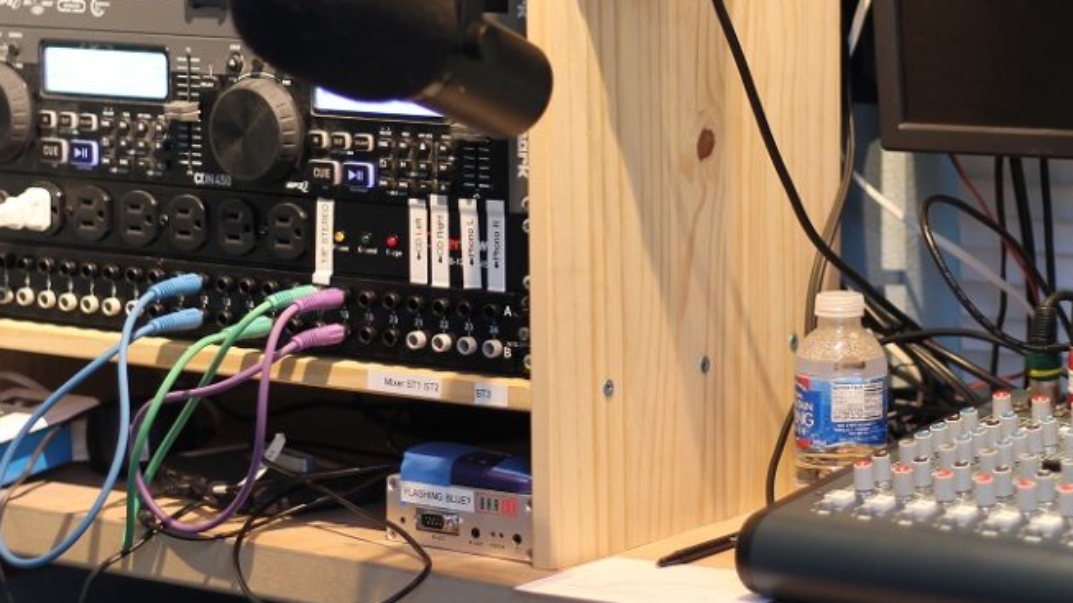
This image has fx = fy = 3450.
- the green cable @ (188, 408) depth from viewpoint (feet): 7.9
- depth of the blue cable @ (74, 383) (feet): 7.9
- which farther the white power cable @ (0, 217) or the black microphone: white power cable
- the black cable @ (768, 125) distance to camera (feet): 7.9
- camera range to the surface at (150, 28) (feet): 8.1
- camera depth of the surface at (276, 188) (feet): 8.0
- depth of the surface at (173, 173) (feet): 8.1
- the surface at (566, 414) depth from viewpoint (feet): 7.5
